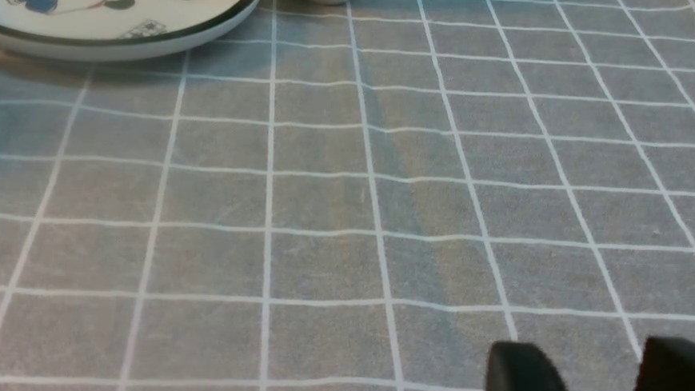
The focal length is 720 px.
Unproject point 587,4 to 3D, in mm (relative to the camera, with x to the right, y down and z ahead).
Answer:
(166, -132, 511)

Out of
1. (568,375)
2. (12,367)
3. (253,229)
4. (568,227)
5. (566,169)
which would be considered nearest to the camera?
(12,367)

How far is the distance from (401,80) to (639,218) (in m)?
0.148

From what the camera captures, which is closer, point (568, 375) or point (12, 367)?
point (12, 367)

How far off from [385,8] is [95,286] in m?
0.279

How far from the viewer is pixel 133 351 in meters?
0.259

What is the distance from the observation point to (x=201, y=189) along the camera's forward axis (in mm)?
327

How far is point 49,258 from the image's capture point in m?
0.286

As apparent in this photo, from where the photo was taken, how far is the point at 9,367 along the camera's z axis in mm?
248

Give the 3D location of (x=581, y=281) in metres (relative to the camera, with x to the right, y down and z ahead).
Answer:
(0.100, 0.037, 0.312)

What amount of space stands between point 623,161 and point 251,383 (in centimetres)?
23.1

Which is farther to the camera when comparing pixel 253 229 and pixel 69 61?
pixel 69 61

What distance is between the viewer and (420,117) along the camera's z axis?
38.9cm

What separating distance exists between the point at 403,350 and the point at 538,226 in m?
0.101

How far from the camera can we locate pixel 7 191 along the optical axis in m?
0.310

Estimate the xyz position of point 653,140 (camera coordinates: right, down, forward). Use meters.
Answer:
(0.165, -0.030, 0.397)

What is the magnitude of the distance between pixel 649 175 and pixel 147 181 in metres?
0.248

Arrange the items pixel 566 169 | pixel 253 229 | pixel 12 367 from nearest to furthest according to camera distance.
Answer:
pixel 12 367, pixel 253 229, pixel 566 169

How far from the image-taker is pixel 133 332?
265mm

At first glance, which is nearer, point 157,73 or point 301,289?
point 301,289

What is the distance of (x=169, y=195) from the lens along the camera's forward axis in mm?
322

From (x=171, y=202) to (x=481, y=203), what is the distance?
0.143 m

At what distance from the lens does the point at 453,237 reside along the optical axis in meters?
0.323
